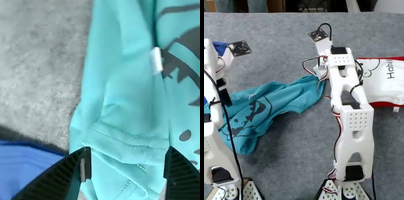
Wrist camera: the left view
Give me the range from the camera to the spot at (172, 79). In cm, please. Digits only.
14.1
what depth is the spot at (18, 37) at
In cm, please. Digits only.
16.1
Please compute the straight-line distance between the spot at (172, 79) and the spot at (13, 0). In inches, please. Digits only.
4.9
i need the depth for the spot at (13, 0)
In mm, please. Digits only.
151
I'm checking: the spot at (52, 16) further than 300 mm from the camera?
No.
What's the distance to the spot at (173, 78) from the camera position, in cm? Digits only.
14.1
